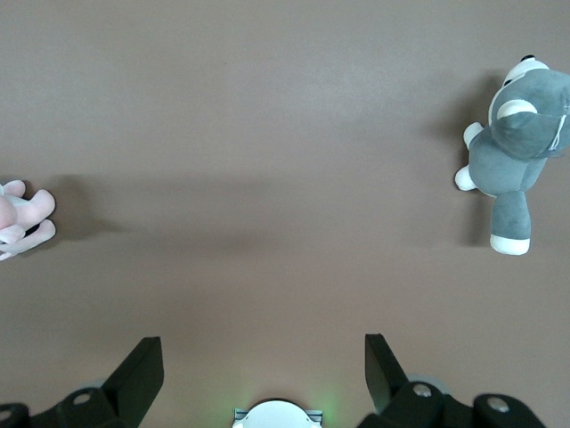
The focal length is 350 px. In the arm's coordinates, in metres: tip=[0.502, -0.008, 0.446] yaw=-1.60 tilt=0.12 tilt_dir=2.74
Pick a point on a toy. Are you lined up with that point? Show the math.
Toy: pixel (527, 131)
Spot straight below the gripper: (289, 191)
Gap right in the image: about 0.301 m
Gap up in the image: about 0.096 m
Image right, in the arm's axes = (cos(yaw), sin(yaw)) = (cos(-1.60), sin(-1.60)) = (-0.029, -1.000)
Image up, in the arm's axes = (-sin(yaw), cos(yaw)) = (1.000, -0.029)
Move = gap right * image right + gap up * image up = 0.301 * (-0.029, -1.000) + 0.096 * (1.000, -0.029) = (0.087, -0.304) m
Target = tip + move = (0.502, -0.008) + (0.087, -0.304) = (0.589, -0.312) m
Distance to move = sqrt(0.087^2 + (-0.304)^2) = 0.316 m
Lined up (within 0.02 m)? 0.316 >= 0.02, so no
